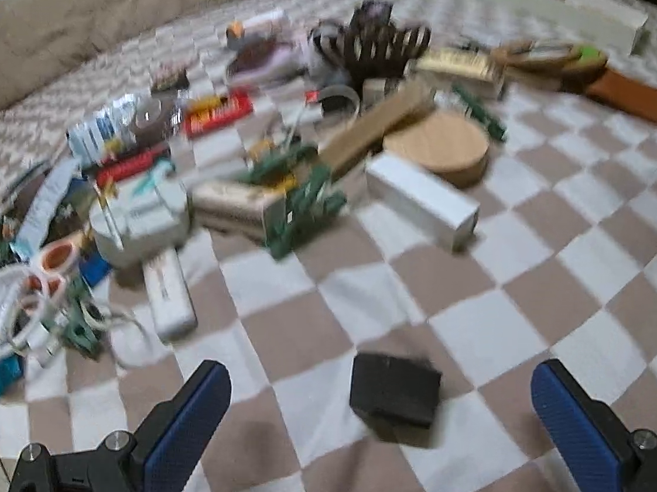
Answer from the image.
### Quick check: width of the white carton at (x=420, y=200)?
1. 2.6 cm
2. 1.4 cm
1. 2.6 cm

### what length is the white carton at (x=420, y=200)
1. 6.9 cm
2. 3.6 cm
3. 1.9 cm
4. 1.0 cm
1. 6.9 cm

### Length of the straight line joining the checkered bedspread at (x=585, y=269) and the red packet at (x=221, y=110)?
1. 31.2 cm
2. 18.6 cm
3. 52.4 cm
1. 31.2 cm

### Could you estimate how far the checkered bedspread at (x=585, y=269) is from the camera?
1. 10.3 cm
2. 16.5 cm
2. 16.5 cm

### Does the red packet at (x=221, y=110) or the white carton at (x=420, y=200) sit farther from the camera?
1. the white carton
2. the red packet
2. the red packet

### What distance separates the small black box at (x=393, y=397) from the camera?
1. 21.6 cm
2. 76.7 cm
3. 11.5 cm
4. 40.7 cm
3. 11.5 cm

